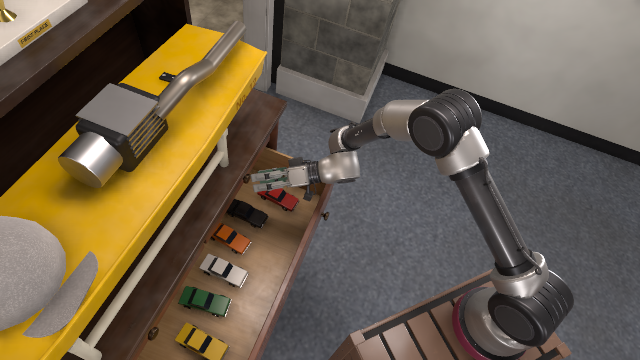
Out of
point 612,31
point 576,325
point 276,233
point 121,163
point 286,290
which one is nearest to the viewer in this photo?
point 121,163

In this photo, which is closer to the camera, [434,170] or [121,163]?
[121,163]

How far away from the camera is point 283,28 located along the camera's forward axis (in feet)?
7.144

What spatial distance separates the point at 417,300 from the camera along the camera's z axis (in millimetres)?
1892

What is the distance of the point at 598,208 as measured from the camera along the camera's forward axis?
7.760ft

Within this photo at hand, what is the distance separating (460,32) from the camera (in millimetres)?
2365

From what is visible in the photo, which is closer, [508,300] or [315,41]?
[508,300]

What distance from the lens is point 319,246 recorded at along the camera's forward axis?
1981 mm

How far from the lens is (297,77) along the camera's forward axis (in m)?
2.370

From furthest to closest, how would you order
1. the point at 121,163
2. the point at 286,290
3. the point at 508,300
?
1. the point at 286,290
2. the point at 508,300
3. the point at 121,163

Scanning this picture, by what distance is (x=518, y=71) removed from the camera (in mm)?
2423

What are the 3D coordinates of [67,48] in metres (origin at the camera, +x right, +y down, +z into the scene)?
(-0.440, -0.229, 0.685)

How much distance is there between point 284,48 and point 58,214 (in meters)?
1.826

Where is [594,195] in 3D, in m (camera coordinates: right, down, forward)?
(1.690, 0.095, 2.419)

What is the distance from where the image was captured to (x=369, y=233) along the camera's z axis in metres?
2.060

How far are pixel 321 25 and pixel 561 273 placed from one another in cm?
182.6

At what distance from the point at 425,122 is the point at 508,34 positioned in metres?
1.925

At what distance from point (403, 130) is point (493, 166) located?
6.129 ft

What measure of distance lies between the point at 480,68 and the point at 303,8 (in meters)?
1.212

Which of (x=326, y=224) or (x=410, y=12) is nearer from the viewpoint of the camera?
(x=326, y=224)

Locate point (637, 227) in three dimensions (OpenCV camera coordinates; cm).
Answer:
(187.8, 28.1, 232.4)

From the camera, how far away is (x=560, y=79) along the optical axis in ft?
7.769

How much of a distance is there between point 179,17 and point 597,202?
2.528 meters
